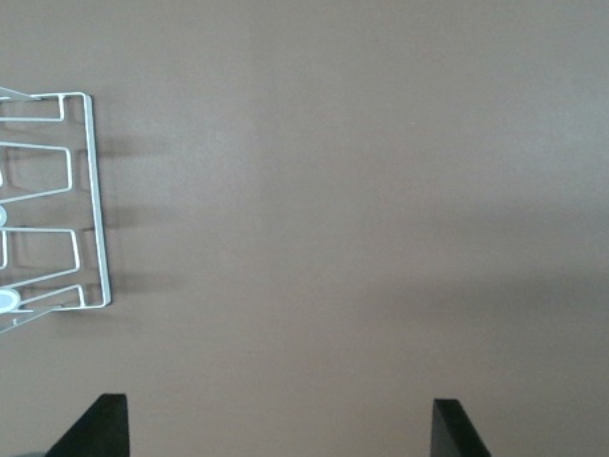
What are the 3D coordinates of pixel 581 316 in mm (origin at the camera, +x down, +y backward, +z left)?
(94, -541, -295)

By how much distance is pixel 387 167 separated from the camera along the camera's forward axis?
1.766 feet

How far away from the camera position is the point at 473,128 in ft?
1.740

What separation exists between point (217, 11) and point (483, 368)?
469 mm

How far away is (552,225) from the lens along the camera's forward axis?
1.754 ft

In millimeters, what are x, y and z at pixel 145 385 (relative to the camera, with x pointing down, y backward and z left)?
(174, -571, 175)

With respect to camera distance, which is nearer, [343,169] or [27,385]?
[343,169]

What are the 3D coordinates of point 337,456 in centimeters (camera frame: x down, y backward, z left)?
(25.2, -56.7, -3.7)

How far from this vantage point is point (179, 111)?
544 millimetres

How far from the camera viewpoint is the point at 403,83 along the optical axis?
530 mm

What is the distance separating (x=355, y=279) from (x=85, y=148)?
1.045 ft

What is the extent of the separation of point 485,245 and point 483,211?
37 mm

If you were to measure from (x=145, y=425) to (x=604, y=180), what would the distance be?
0.560 m

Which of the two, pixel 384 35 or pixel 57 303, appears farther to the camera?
pixel 57 303

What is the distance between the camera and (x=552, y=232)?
535mm

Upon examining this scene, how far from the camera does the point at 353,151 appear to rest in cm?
53.8

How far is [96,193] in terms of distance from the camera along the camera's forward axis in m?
0.555

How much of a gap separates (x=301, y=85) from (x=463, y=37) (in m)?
0.171

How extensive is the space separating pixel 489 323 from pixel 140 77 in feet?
1.479

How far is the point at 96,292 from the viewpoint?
0.564 meters
